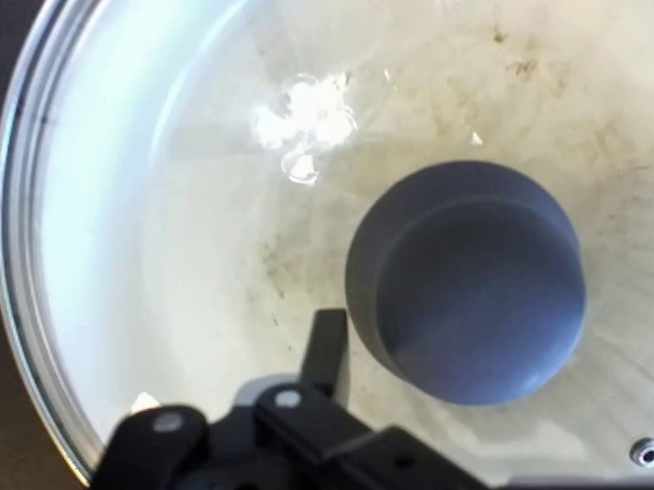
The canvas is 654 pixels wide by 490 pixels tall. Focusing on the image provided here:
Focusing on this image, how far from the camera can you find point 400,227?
0.165 metres

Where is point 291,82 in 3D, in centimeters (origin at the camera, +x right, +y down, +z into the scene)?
(-1.3, -6.2, 26.3)

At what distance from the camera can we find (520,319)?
0.518ft

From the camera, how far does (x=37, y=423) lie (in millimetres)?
303

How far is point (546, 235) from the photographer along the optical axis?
159 millimetres

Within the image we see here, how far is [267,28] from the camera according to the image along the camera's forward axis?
0.255 m

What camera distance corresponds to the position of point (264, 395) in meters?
0.119

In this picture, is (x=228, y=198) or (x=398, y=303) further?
(x=228, y=198)

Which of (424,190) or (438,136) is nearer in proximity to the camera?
(424,190)

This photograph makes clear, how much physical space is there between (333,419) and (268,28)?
7.15 inches

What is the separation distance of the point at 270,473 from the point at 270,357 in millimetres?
168

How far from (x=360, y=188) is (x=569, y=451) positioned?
14.2 centimetres

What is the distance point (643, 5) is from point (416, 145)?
0.324 ft

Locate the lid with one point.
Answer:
(210,250)

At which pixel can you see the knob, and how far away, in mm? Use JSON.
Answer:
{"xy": [471, 294], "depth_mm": 159}

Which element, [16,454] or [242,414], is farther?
[16,454]

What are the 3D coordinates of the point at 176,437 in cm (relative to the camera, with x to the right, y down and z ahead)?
(-2.3, 3.0, 10.7)

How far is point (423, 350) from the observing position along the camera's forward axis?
16.2 centimetres

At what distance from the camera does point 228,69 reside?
256mm
